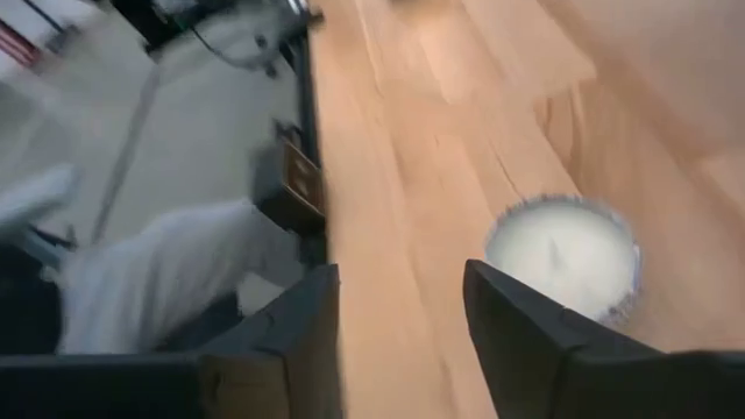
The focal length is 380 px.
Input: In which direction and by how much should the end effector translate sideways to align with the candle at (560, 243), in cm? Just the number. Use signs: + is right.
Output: 6.5
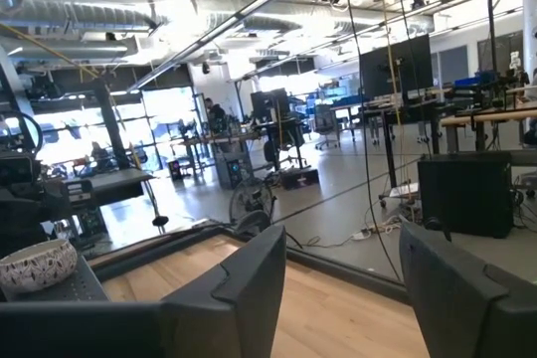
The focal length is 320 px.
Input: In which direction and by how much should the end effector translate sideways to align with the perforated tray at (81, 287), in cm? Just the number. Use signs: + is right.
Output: -23.5
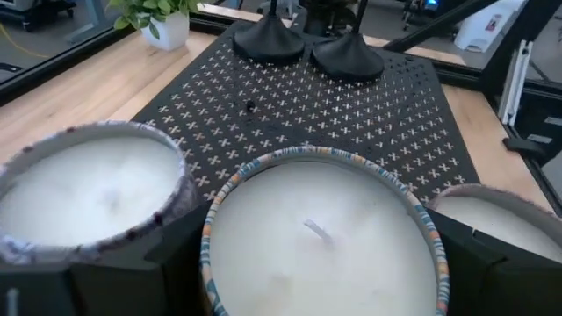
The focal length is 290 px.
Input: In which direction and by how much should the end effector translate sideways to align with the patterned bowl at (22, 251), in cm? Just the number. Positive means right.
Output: -8.7
